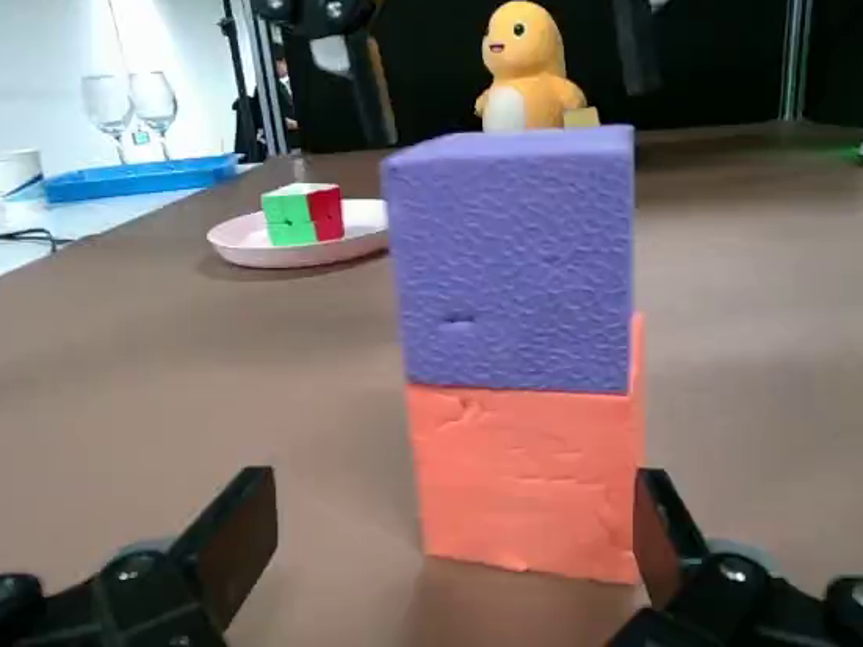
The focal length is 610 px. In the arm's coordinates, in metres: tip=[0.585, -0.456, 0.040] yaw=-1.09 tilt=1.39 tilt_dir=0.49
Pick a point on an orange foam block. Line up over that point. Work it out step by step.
Orange foam block: pixel (528, 475)
Spot straight below the gripper: (474, 603)
Error right in the picture ≈ 0.017 m
Error up in the picture ≈ 0.011 m
Picture right, in the arm's axes = (cos(yaw), sin(yaw)) = (cos(-1.09), sin(-1.09)) = (0.462, -0.887)
Picture up, in the arm's axes = (-sin(yaw), cos(yaw)) = (0.887, 0.462)
Move = error right · picture right + error up · picture up = 0.017 · (0.462, -0.887) + 0.011 · (0.887, 0.462) = (0.018, -0.010) m
New position = tip + move = (0.585, -0.456) + (0.018, -0.010) = (0.603, -0.466) m
Length of the move = √(0.018² + (-0.010)²) = 0.021 m
Lined up to begin with (within 0.02 m)? 0.021 ≥ 0.02, so no
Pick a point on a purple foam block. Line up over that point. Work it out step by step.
Purple foam block: pixel (514, 257)
Spot straight below the gripper: (474, 603)
Error right in the picture ≈ 0.018 m
Error up in the picture ≈ 0.009 m
Picture right, in the arm's axes = (cos(yaw), sin(yaw)) = (cos(-1.09), sin(-1.09)) = (0.462, -0.887)
Picture up, in the arm's axes = (-sin(yaw), cos(yaw)) = (0.887, 0.462)
Move = error right · picture right + error up · picture up = 0.018 · (0.462, -0.887) + 0.009 · (0.887, 0.462) = (0.016, -0.012) m
New position = tip + move = (0.585, -0.456) + (0.016, -0.012) = (0.601, -0.468) m
Length of the move = √(0.016² + (-0.012)²) = 0.02000 m
Lined up to begin with (within 0.02 m)? 0.02000 ≥ 0.02, so no
